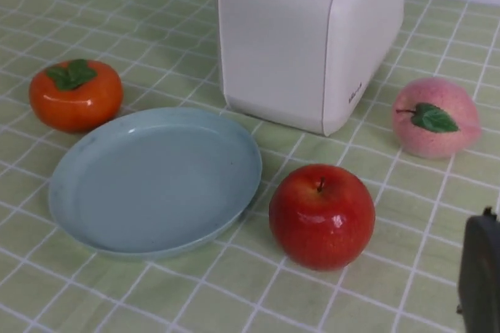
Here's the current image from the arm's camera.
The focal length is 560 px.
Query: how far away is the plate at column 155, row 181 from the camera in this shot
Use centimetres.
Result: Estimated at 51.8cm.
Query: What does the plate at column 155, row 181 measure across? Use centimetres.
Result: Best guess: 18.8cm.
